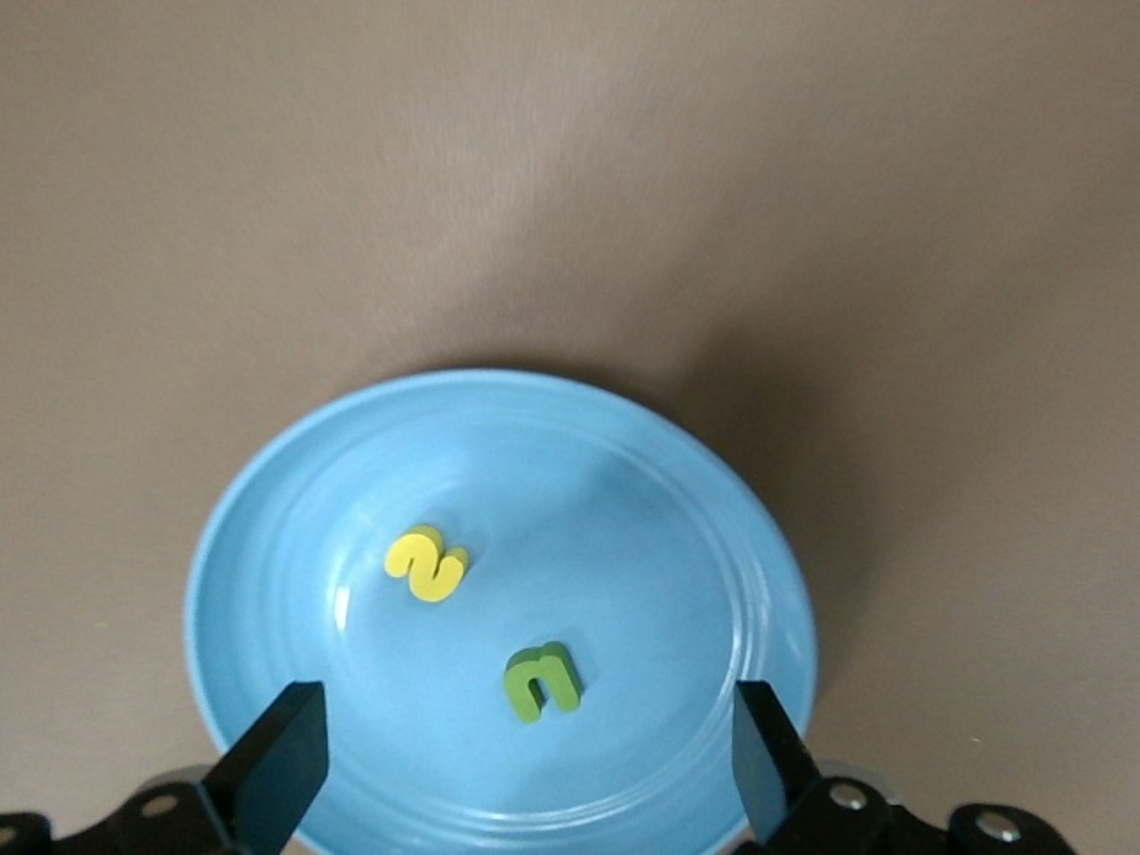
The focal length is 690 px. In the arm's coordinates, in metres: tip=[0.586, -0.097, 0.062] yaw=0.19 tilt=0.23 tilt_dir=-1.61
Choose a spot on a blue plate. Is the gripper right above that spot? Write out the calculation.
Blue plate: pixel (285, 517)
Where the gripper would land: (554, 563)
Error right in the picture ≈ -0.085 m
Error up in the picture ≈ 0.018 m
Picture right, in the arm's axes = (cos(yaw), sin(yaw)) = (cos(0.19), sin(0.19)) = (0.982, 0.189)
Picture up, in the arm's axes = (-sin(yaw), cos(yaw)) = (-0.189, 0.982)
Move = error right × picture right + error up × picture up = -0.085 × (0.982, 0.189) + 0.018 × (-0.189, 0.982) = (-0.087, 0.002) m
New position = tip + move = (0.586, -0.097) + (-0.087, 0.002) = (0.499, -0.095) m
Length of the move = √((-0.087)² + 0.002²) = 0.087 m
Lined up (within 0.02 m)? 0.087 ≥ 0.02, so no
